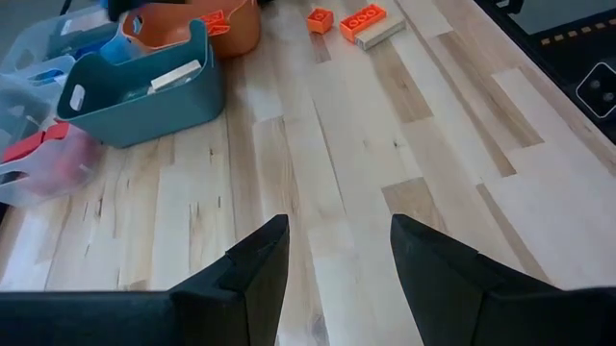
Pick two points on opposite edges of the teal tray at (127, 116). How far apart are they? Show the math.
True size ≈ 21.0 cm
Edges: (59, 116), (218, 65)
Apparent size = √((218 − 59)² + (116 − 65)²) = 167 px
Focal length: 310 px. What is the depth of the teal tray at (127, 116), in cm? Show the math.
Depth = focal length × true size ÷ apparent size = 310 × 21.0 ÷ 167 = 39.0 cm
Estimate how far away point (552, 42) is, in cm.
152.8
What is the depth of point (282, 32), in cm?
52.4
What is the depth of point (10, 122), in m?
0.47
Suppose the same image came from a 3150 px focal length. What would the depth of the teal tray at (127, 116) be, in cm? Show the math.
Depth = focal length × true size ÷ apparent size = 3150 × 21.0 ÷ 167 = 396.1 cm
